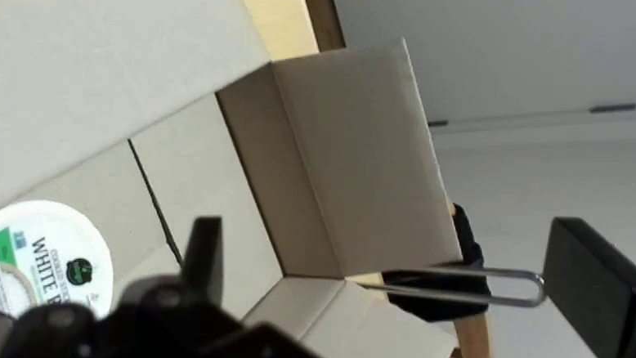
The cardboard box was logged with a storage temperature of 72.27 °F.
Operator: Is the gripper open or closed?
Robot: The gripper is open, with its dark fingers spread wide apart.
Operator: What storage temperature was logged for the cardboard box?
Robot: 72.27 °F
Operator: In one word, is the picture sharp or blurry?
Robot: Blurry
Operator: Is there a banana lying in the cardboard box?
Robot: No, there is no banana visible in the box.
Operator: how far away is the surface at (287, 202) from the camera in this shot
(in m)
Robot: 0.70
